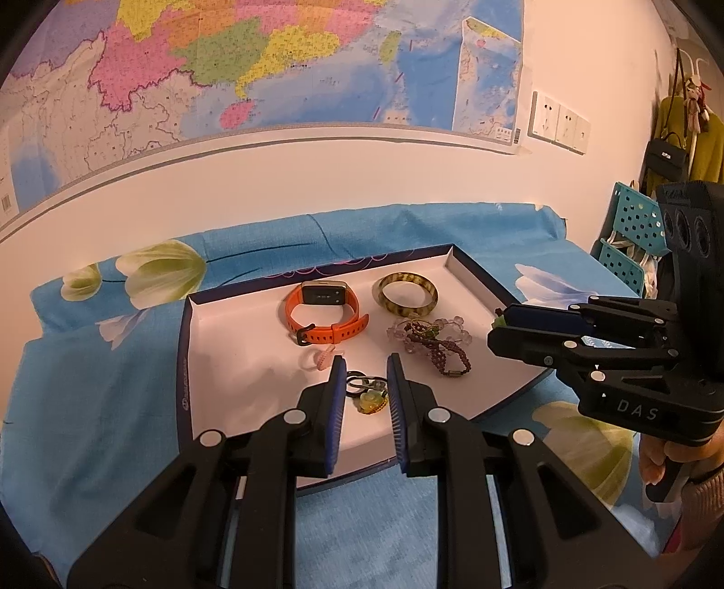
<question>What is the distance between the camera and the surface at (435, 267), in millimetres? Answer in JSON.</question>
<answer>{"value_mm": 326}</answer>
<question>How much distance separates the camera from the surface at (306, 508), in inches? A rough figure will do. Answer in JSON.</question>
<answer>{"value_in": 5}</answer>
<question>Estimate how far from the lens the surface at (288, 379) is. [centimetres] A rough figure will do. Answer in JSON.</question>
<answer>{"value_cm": 20}</answer>
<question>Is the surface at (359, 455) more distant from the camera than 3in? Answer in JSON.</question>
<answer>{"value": true}</answer>
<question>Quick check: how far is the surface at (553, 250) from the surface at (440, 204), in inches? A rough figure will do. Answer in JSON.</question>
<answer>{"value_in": 9}</answer>
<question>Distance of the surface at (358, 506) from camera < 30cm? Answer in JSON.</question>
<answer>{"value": true}</answer>
